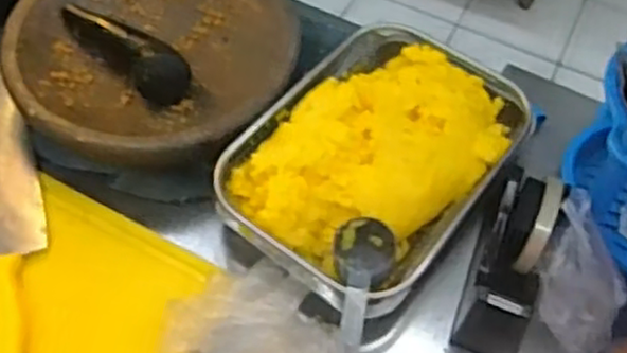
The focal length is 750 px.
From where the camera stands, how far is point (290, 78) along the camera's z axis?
754 millimetres

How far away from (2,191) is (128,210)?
0.120 metres

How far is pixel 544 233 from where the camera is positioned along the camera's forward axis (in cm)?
62.6

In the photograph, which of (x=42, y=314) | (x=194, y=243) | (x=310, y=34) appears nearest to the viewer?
(x=42, y=314)

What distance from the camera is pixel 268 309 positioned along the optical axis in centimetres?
65.0

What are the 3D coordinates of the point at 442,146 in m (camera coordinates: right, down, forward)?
(0.125, -0.030, 0.721)

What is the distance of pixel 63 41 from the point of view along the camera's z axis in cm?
79.9

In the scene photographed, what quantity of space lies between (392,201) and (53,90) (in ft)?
1.162

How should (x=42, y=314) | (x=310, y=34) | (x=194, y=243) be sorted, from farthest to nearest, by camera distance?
(x=310, y=34), (x=194, y=243), (x=42, y=314)

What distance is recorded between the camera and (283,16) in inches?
31.32

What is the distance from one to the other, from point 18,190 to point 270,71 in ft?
0.878

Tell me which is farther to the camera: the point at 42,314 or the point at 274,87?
the point at 274,87

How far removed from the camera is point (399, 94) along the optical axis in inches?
29.53

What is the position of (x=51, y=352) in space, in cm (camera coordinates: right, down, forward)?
(-21.5, 14.2, 65.6)

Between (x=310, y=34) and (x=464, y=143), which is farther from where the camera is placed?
(x=310, y=34)

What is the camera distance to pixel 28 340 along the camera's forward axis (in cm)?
65.6

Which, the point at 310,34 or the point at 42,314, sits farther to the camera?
the point at 310,34

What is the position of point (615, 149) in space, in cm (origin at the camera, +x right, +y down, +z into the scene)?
(24.3, -2.2, 59.1)

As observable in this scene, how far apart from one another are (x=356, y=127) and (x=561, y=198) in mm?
204

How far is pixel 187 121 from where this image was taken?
2.458 feet

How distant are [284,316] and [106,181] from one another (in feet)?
0.779

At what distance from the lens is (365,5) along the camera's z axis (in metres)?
2.221

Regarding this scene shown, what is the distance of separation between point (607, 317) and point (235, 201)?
0.350 meters
